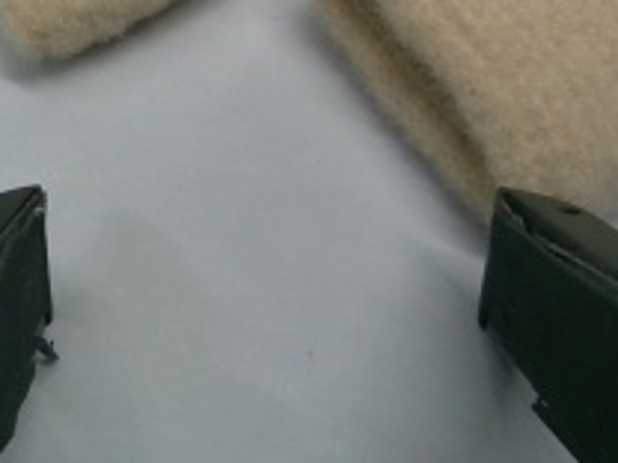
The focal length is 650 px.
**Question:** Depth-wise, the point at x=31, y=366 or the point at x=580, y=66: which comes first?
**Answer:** the point at x=31, y=366

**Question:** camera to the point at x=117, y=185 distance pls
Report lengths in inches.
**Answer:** about 4.5 in

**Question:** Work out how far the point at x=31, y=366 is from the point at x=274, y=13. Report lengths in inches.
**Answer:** about 3.6 in

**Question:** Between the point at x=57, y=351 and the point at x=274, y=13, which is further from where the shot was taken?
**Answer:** the point at x=274, y=13

